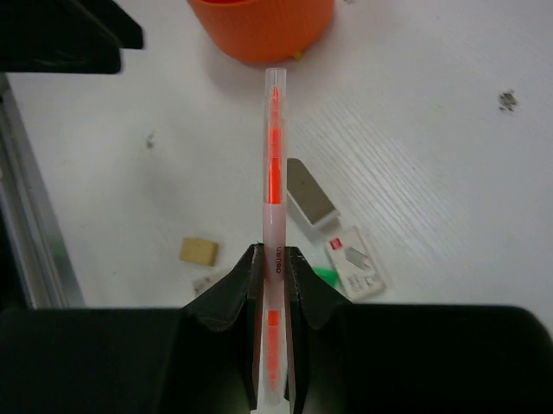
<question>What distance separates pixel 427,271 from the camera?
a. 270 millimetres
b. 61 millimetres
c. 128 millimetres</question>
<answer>a. 270 millimetres</answer>
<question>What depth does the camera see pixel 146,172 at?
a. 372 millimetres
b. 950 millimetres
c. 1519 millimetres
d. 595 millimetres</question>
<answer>a. 372 millimetres</answer>
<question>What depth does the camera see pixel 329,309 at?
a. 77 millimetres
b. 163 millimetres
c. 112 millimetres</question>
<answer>a. 77 millimetres</answer>
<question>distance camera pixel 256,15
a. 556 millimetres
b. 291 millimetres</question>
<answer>b. 291 millimetres</answer>
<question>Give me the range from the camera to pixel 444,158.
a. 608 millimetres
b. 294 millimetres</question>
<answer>b. 294 millimetres</answer>
